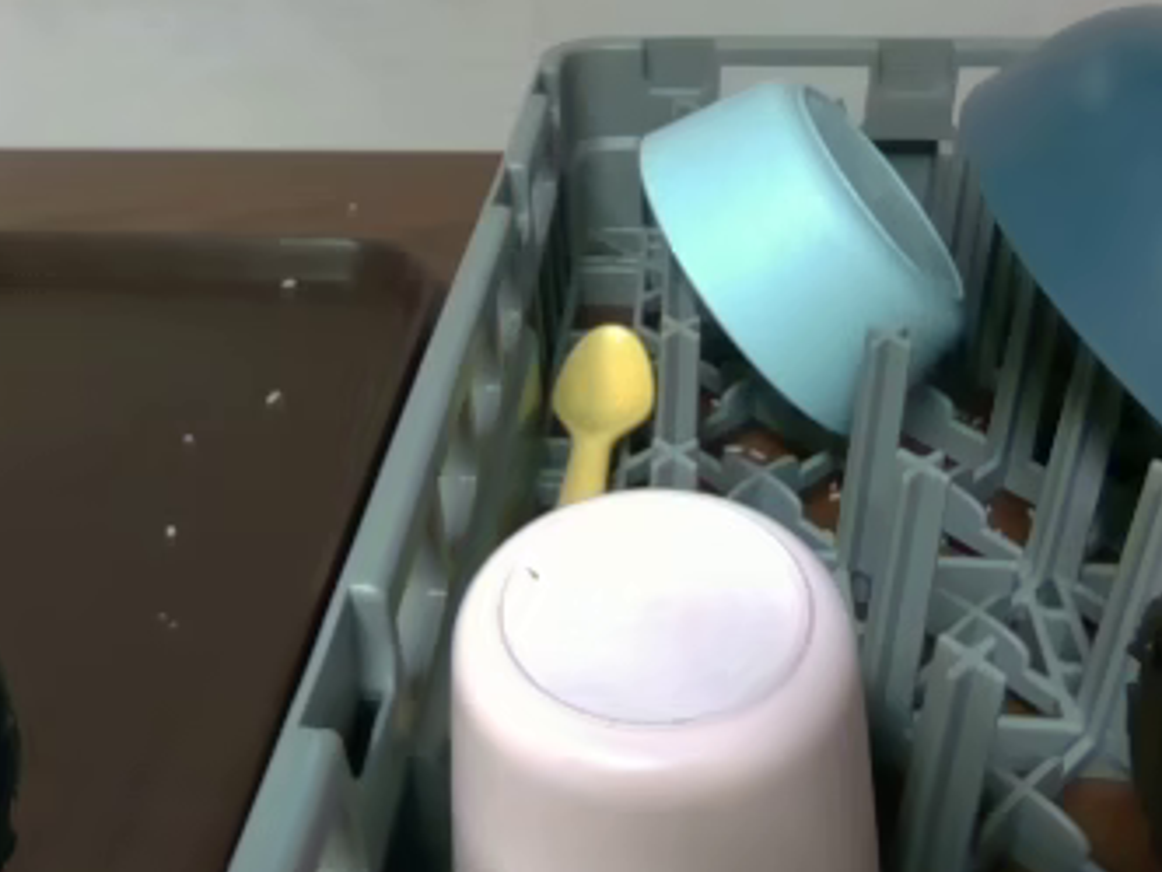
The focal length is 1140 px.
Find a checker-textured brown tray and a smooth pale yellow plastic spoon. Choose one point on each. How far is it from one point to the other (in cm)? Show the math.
Checker-textured brown tray: pixel (12, 443), depth: about 40.8 cm
Smooth pale yellow plastic spoon: pixel (603, 390), depth: about 37.1 cm
Offset in the image plane: about 21.2 cm
Depth offset = 40.8 - 37.1 = 3.7 cm
Straight-line distance = sqrt(offset in the image plane^2 + depth offset^2) = sqrt(21.2^2 + 3.7^2) = 21.5 cm
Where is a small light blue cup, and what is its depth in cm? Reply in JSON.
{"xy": [806, 239], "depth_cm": 31.3}
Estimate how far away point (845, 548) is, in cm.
31.9
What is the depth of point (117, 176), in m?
0.614
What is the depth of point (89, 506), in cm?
37.7
